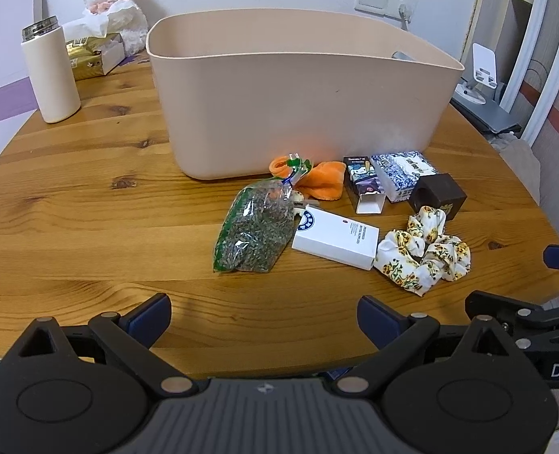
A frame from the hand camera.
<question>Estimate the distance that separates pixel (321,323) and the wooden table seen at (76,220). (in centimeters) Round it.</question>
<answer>roughly 21 cm</answer>
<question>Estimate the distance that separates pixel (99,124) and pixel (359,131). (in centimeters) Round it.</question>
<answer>roughly 31 cm</answer>
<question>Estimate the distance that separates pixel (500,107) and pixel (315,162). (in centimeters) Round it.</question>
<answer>roughly 73 cm</answer>
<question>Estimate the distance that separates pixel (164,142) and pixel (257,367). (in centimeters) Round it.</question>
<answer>roughly 24 cm</answer>
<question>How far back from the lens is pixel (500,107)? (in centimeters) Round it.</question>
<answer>roughly 60 cm</answer>
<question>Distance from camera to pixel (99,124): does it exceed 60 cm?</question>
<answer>nope</answer>
